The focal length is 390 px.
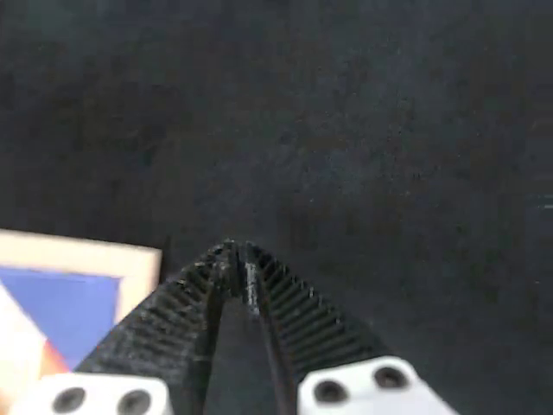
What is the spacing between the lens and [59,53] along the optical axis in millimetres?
145

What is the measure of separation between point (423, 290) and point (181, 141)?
0.371 feet

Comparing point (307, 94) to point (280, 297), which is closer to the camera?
point (280, 297)

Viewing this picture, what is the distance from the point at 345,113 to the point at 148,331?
0.105 m

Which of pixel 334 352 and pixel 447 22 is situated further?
pixel 447 22

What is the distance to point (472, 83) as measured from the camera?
153 mm

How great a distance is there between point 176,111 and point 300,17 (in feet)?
0.191

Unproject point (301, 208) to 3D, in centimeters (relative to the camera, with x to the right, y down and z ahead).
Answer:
(1.2, 0.3, 15.4)

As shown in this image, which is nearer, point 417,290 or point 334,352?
point 334,352

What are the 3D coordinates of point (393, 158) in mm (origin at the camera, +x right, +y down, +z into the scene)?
(48, -17, 154)

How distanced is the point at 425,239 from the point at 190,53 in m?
0.116

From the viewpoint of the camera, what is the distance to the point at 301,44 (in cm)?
14.9

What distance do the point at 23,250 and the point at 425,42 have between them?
0.172m

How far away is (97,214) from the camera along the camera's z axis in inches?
5.90

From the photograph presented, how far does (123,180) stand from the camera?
0.489ft

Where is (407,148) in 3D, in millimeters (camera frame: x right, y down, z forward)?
(53, -21, 154)

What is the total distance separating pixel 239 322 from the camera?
0.156 m

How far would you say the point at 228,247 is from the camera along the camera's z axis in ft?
0.418

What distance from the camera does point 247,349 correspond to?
15.7 cm

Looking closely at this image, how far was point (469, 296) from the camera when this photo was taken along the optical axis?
0.161 m

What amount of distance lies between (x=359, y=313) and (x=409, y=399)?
0.088m
